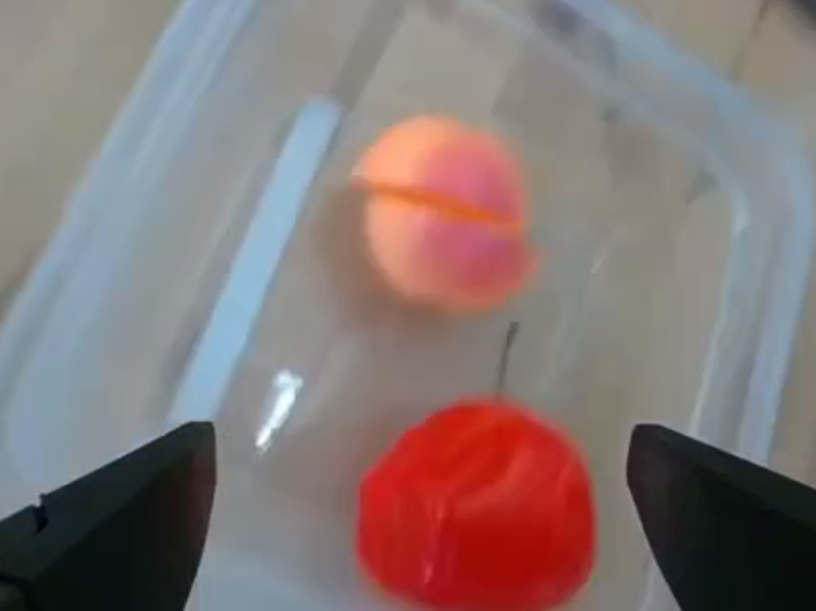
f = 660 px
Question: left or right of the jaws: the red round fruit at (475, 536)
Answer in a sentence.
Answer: The red round fruit at (475, 536) is positioned to the gripper's right.

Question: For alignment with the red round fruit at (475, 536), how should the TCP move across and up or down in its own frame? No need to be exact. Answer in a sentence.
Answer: Aligning the claw with the red round fruit at (475, 536) in the tool frame takes 0.02 metres right and 0.04 metres down.

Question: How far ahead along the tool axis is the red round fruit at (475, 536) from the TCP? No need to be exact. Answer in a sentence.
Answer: The axial distance from the jaws to the red round fruit at (475, 536) is 0.04 metres.

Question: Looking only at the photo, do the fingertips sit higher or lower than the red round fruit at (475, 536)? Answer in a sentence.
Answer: In the photo, the fingertips appear higher than the red round fruit at (475, 536).

